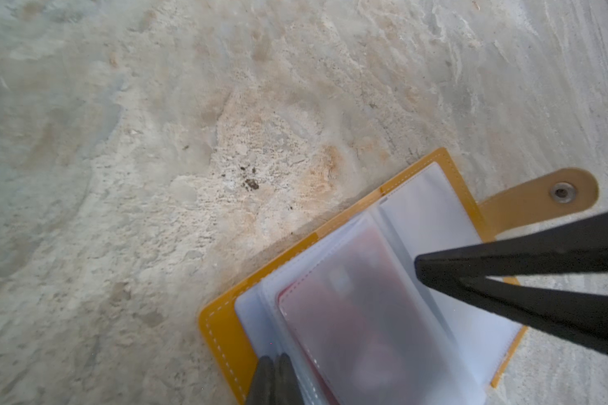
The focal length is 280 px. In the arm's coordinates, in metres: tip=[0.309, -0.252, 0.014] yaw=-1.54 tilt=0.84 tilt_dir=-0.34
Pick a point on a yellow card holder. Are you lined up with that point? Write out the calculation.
Yellow card holder: at (220, 334)
Spot straight below the gripper: (260, 365)
Error right in the picture ≈ -0.017 m
Error up in the picture ≈ 0.012 m
Picture right, in the arm's axes = (cos(yaw), sin(yaw)) = (cos(-1.54), sin(-1.54)) = (0.031, -1.000)
Picture up, in the arm's axes = (-sin(yaw), cos(yaw)) = (1.000, 0.031)
Move = error right × picture right + error up × picture up = -0.017 × (0.031, -1.000) + 0.012 × (1.000, 0.031) = (0.011, 0.017) m
Goal = tip + move = (0.309, -0.252) + (0.011, 0.017) = (0.320, -0.235) m
Distance to move = √(0.011² + 0.017²) = 0.02025 m
Lined up (within 0.02 m)? 0.02025 ≥ 0.02, so no
